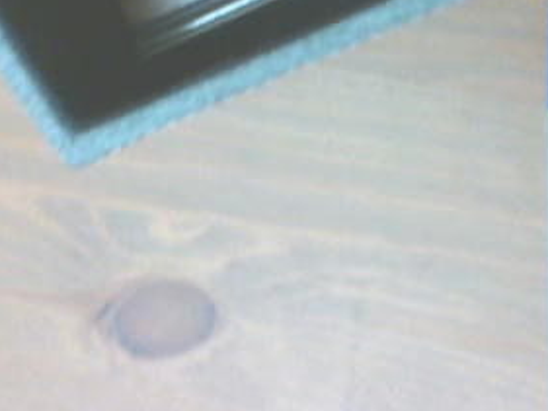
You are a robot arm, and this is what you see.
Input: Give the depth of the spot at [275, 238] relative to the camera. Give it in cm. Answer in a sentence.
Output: The z-distance from the camera to the spot at [275, 238] is 29.9 centimetres.
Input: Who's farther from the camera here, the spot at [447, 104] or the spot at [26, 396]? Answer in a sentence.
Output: Of the pair the spot at [447, 104] and the spot at [26, 396], the one farther out is the spot at [26, 396].
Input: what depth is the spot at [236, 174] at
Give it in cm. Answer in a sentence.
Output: Along the camera's viewing axis, the spot at [236, 174] is 29.8 centimetres out.
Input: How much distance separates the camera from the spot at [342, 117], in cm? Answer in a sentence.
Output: In this image, the depth of the spot at [342, 117] is roughly 28.7 centimetres.
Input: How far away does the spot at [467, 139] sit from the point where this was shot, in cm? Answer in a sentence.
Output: The picture puts the spot at [467, 139] at a depth of 28.1 centimetres.
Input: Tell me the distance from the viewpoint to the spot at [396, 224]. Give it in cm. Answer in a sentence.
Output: From the viewpoint of this photo, the spot at [396, 224] is 29.1 centimetres away.
